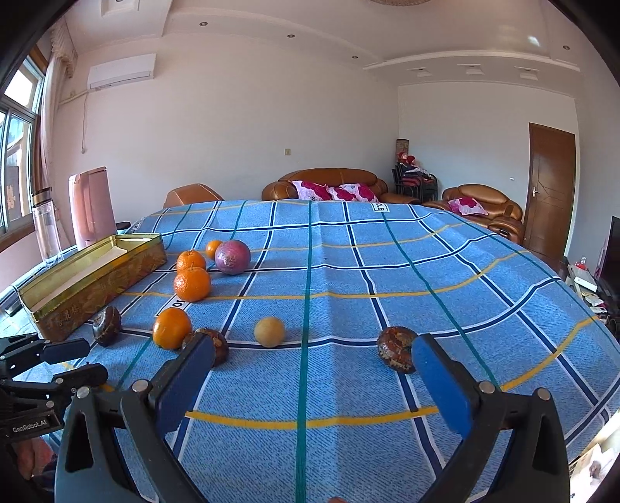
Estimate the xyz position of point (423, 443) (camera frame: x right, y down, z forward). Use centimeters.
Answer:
(6.7, 10.7, 10.3)

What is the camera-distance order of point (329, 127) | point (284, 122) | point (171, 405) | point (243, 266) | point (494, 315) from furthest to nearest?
point (329, 127), point (284, 122), point (243, 266), point (494, 315), point (171, 405)

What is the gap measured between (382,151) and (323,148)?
137.4 cm

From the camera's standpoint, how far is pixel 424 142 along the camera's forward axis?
3.590 metres

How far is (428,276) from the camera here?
30.2cm

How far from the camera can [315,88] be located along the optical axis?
267.7 cm

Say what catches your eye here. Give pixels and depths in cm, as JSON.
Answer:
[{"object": "dark wrinkled fruit", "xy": [397, 348], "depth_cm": 15.7}]

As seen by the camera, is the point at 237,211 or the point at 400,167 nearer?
the point at 237,211

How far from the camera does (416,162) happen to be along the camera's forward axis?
12.672 ft

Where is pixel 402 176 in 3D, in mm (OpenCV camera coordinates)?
(1528, -1544, 3657)

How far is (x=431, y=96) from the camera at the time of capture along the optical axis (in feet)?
10.197

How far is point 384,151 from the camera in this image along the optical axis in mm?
3870

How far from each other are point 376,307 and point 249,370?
14.7 cm

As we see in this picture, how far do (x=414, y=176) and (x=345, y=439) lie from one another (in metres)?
4.074

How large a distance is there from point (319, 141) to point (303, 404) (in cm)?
344.5

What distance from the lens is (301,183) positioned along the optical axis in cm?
260.4

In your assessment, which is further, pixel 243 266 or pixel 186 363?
pixel 243 266

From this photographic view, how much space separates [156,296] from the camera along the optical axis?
0.870 ft
